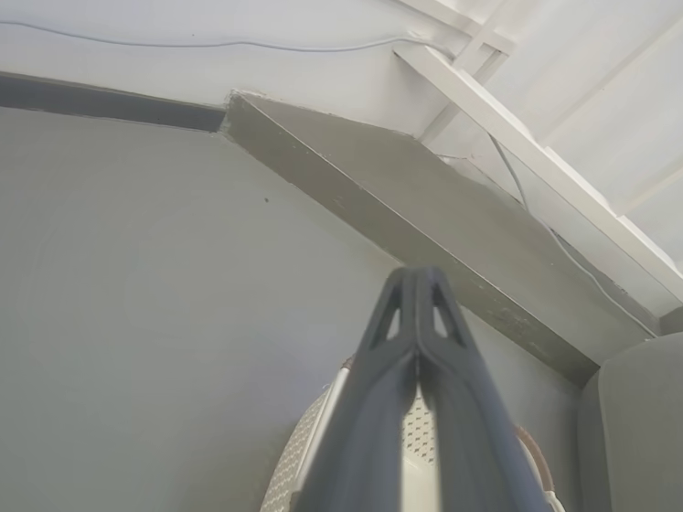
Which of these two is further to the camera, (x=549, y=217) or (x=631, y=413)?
(x=549, y=217)

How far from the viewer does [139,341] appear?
53.0 centimetres

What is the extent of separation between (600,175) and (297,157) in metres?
0.747

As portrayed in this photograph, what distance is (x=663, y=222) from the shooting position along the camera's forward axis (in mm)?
994

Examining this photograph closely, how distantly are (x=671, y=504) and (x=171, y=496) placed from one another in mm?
582

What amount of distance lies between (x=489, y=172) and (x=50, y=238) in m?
0.877

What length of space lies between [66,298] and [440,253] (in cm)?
52.8

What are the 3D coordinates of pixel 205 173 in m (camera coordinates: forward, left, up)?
(0.710, 0.198, 0.125)

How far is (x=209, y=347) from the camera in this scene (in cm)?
56.2

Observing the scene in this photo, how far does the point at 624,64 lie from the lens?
61.9cm

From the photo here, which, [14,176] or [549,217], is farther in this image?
[549,217]

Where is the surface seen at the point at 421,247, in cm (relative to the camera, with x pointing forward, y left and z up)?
(77.9, -14.5, 1.6)

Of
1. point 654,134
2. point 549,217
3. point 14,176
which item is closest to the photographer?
point 14,176

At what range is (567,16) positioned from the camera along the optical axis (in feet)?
2.534

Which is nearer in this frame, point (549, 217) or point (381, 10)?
point (381, 10)

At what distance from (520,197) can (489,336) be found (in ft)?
1.455

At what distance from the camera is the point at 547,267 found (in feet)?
3.068

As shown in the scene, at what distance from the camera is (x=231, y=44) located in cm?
62.7

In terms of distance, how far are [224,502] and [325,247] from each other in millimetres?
387

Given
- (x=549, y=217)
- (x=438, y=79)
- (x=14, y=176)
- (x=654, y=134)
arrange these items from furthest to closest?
(x=549, y=217) > (x=654, y=134) > (x=438, y=79) > (x=14, y=176)

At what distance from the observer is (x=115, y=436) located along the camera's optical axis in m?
0.470

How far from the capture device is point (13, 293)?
0.500 metres

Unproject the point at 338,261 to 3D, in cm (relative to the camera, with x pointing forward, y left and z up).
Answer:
(74.0, 0.0, -0.9)
